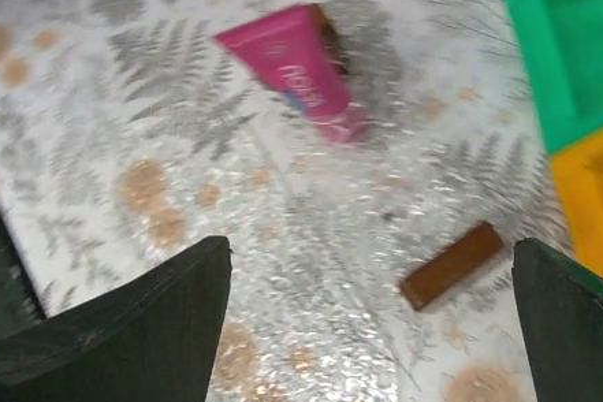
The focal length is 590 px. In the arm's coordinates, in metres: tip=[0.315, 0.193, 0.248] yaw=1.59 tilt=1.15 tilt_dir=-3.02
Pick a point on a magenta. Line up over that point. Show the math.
Magenta: pixel (276, 41)
Spot straight below the gripper: (448, 295)
Offset right in the picture: about -0.069 m
Offset up in the picture: about 0.114 m
Picture right, in the arm's axes = (cos(yaw), sin(yaw)) = (cos(1.59), sin(1.59)) = (-0.019, 1.000)
Picture up, in the arm's axes = (-sin(yaw), cos(yaw)) = (-1.000, -0.019)
Move = offset right * picture right + offset up * picture up = -0.069 * (-0.019, 1.000) + 0.114 * (-1.000, -0.019) = (-0.113, -0.071) m
Goal = tip + move = (0.315, 0.193) + (-0.113, -0.071) = (0.202, 0.122) m
Distance to move = sqrt((-0.113)^2 + (-0.071)^2) = 0.133 m
Lined up before the move (within 0.02 m)? 0.133 >= 0.02, so no
